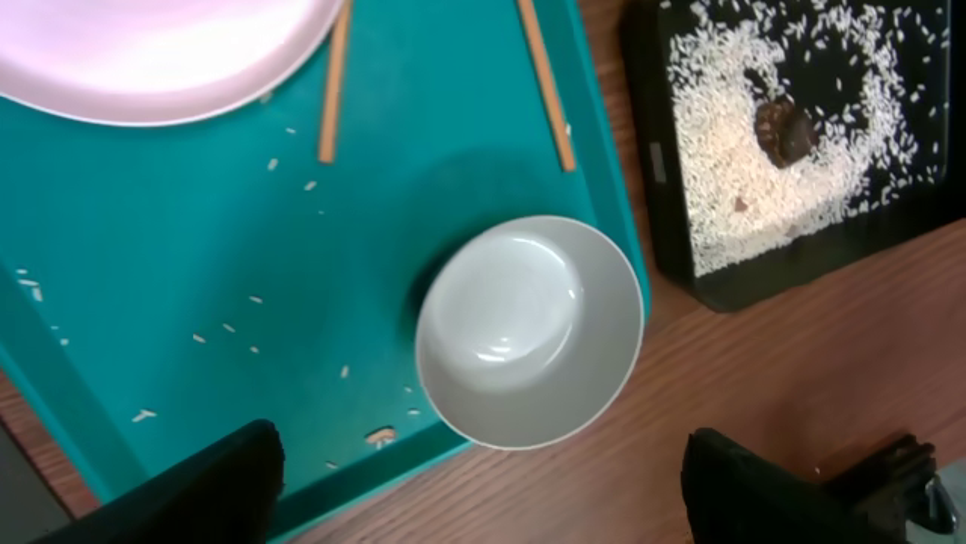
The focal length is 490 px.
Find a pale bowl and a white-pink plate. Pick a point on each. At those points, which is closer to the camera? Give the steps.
Pale bowl: at (527, 333), depth ≈ 28.9 cm
White-pink plate: at (151, 55), depth ≈ 20.7 cm
Compare the depths: 20.7 < 28.9
Closer: white-pink plate
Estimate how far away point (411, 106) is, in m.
0.245
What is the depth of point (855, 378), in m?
0.388
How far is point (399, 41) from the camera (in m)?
0.237
